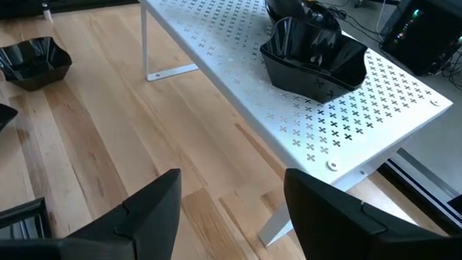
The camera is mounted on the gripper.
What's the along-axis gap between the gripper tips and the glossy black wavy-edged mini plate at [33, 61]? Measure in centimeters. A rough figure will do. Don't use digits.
Thirty-two centimetres
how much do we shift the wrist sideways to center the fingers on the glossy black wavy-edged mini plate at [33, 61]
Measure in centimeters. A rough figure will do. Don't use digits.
Twenty-eight centimetres left
